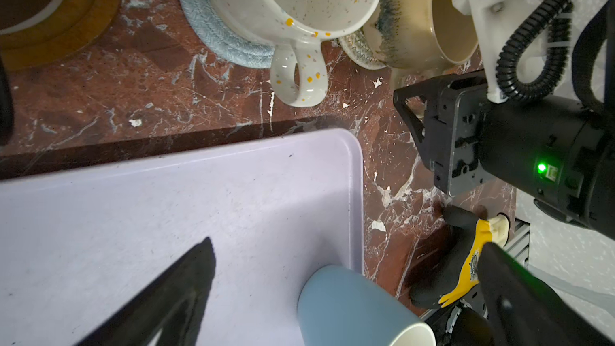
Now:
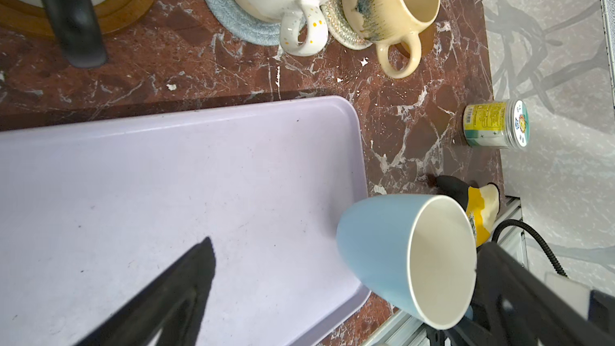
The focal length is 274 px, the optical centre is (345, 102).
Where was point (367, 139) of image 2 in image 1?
[370, 171]
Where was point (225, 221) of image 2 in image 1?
hidden
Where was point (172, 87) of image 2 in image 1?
[136, 122]
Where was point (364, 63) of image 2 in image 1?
[377, 83]
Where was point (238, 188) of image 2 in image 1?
[212, 236]
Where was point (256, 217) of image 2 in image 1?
[232, 267]
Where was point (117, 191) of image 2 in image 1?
[60, 250]
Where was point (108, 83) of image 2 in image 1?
[52, 122]
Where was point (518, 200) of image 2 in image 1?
[527, 226]
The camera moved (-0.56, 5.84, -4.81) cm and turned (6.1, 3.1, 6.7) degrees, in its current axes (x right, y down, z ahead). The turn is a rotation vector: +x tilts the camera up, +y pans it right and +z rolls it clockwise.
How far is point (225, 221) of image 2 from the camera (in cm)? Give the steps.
Same point in image 1: hidden, so can't triangulate
Depth: about 23.0 cm
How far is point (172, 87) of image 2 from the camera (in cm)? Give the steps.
Same point in image 1: (136, 122)
Lens distortion: small
Corrected for the turn = (136, 122) rotated by (-6.1, -3.1, -6.7) degrees = (113, 180)
Disparity in y = 180 - 87 = 93 px
Pixels from centre = 180 - 102 = 78 px
Depth = (focal length * move down - pixels from centre * move ahead) / disparity = (274 * 5.84 - 78 * (-4.81)) / 93 = (1600.16 - (-375.18)) / 93 = 1975.34 / 93 = 21.2 cm
